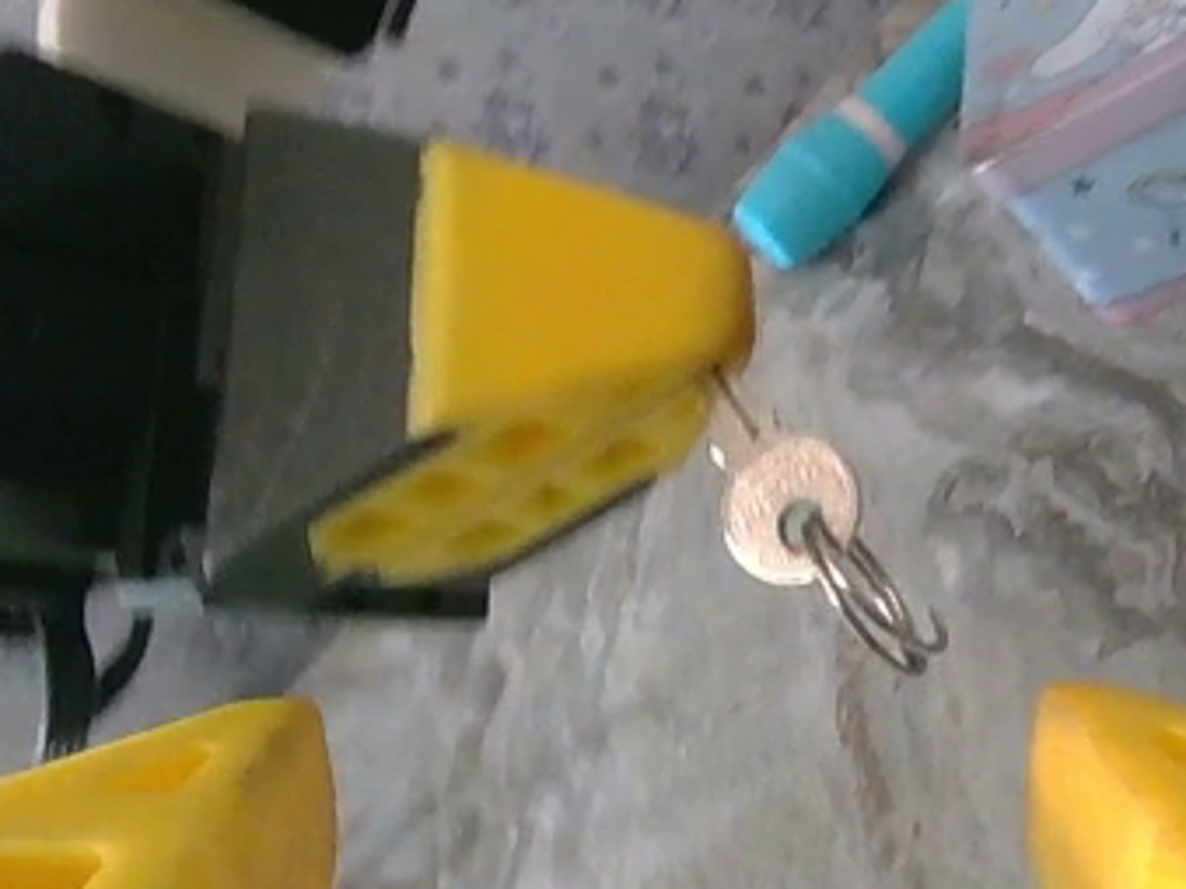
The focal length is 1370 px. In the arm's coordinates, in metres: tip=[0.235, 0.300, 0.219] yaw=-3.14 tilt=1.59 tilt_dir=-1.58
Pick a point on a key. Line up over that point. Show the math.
Key: pixel (774, 509)
Going straight down, the gripper lands: below the image
Offset right in the image ≈ -0.004 m
Offset up in the image ≈ 0.055 m
Image right, in the arm's axes = (cos(yaw), sin(yaw)) = (cos(-3.14), sin(-3.14)) = (-1.000, -0.002)
Image up, in the arm's axes = (-sin(yaw), cos(yaw)) = (0.002, -1.000)
Move = offset right · image right + offset up · image up = -0.004 · (-1.000, -0.002) + 0.055 · (0.002, -1.000) = (0.004, -0.055) m
Goal = tip + move = (0.235, 0.300) + (0.004, -0.055) = (0.239, 0.245) m
Distance to move = √(0.004² + (-0.055)²) = 0.055 m
Lined up before the move (within 0.02 m)? 0.055 ≥ 0.02, so no
